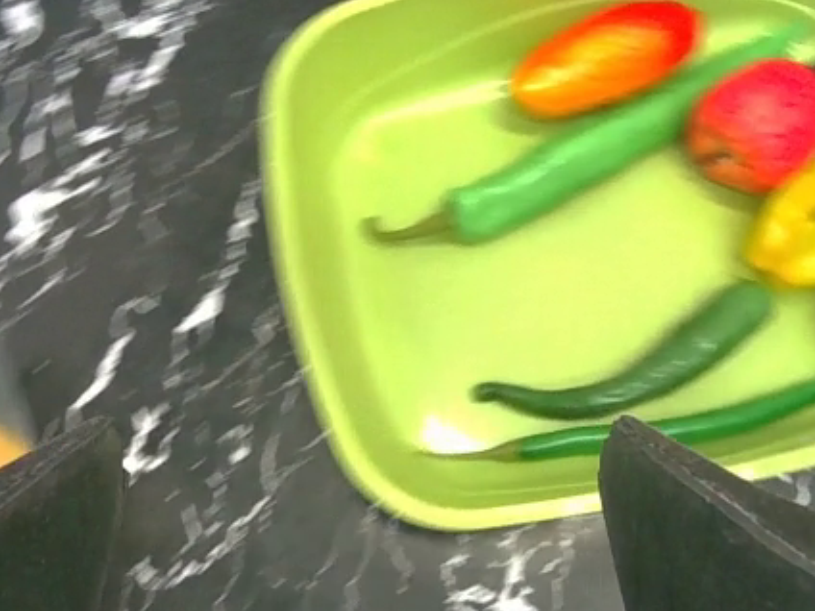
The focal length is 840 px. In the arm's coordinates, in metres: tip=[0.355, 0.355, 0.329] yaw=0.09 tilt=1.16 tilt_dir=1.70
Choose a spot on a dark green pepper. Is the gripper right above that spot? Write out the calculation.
Dark green pepper: at (587, 154)
Where the gripper would land: (411, 516)
Gap right in the image ≈ 0.099 m
Gap up in the image ≈ 0.195 m
Image right, in the arm's axes = (cos(yaw), sin(yaw)) = (cos(0.09), sin(0.09)) = (0.996, 0.090)
Image up, in the arm's axes = (-sin(yaw), cos(yaw)) = (-0.090, 0.996)
Move = gap right × image right + gap up × image up = 0.099 × (0.996, 0.090) + 0.195 × (-0.090, 0.996) = (0.081, 0.203) m
New position = tip + move = (0.355, 0.355) + (0.081, 0.203) = (0.436, 0.558) m
Distance to move = √(0.081² + 0.203²) = 0.219 m
Lined up (within 0.02 m)? 0.219 ≥ 0.02, so no
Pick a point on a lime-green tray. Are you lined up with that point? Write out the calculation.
Lime-green tray: at (535, 308)
Where the gripper would land: (411, 516)
Gap right in the image ≈ 0.069 m
Gap up in the image ≈ 0.117 m
Image right, in the arm's axes = (cos(yaw), sin(yaw)) = (cos(0.09), sin(0.09)) = (0.996, 0.090)
Image up, in the arm's axes = (-sin(yaw), cos(yaw)) = (-0.090, 0.996)
Move = gap right × image right + gap up × image up = 0.069 × (0.996, 0.090) + 0.117 × (-0.090, 0.996) = (0.058, 0.123) m
New position = tip + move = (0.355, 0.355) + (0.058, 0.123) = (0.413, 0.478) m
Distance to move = √(0.058² + 0.123²) = 0.136 m
Lined up (within 0.02 m)? 0.136 ≥ 0.02, so no
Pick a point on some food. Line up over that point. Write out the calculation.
Food: at (610, 58)
Where the gripper would land: (411, 516)
Gap right in the image ≈ 0.111 m
Gap up in the image ≈ 0.238 m
Image right, in the arm's axes = (cos(yaw), sin(yaw)) = (cos(0.09), sin(0.09)) = (0.996, 0.090)
Image up, in the arm's axes = (-sin(yaw), cos(yaw)) = (-0.090, 0.996)
Move = gap right × image right + gap up × image up = 0.111 × (0.996, 0.090) + 0.238 × (-0.090, 0.996) = (0.089, 0.247) m
New position = tip + move = (0.355, 0.355) + (0.089, 0.247) = (0.444, 0.602) m
Distance to move = √(0.089² + 0.247²) = 0.263 m
Already lined up (within 0.02 m)? 0.263 ≥ 0.02, so no
